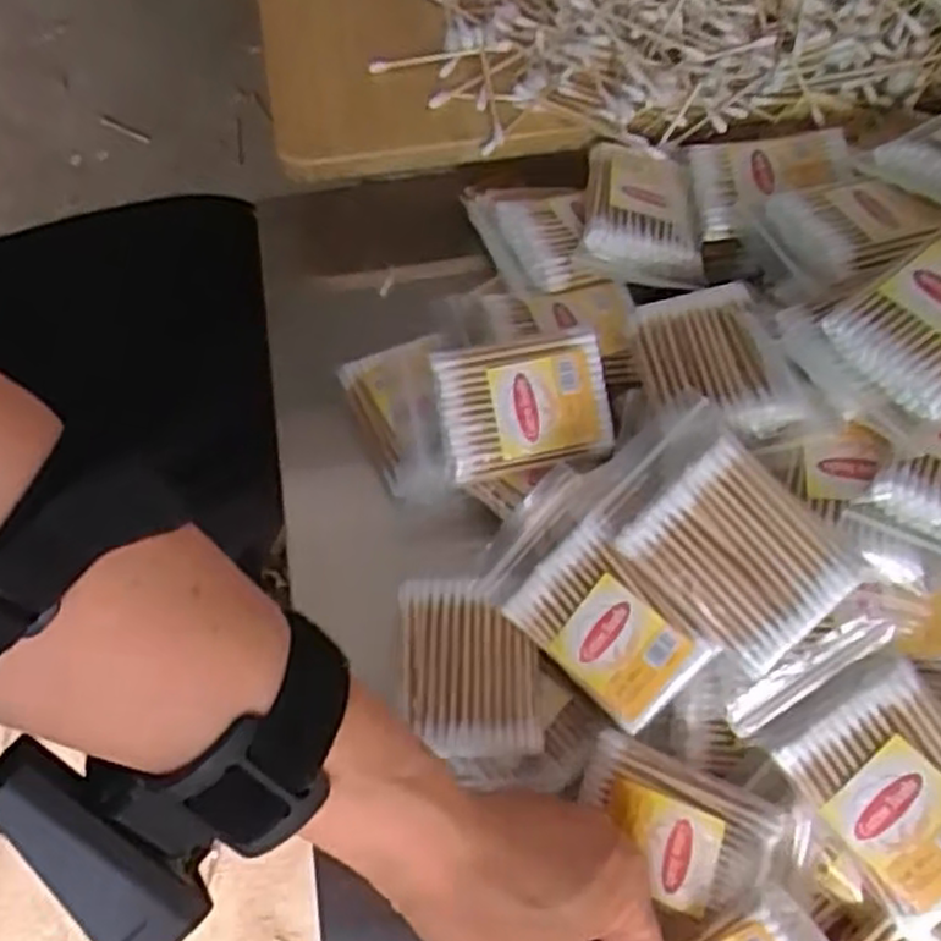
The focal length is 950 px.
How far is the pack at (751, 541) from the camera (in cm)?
34.6
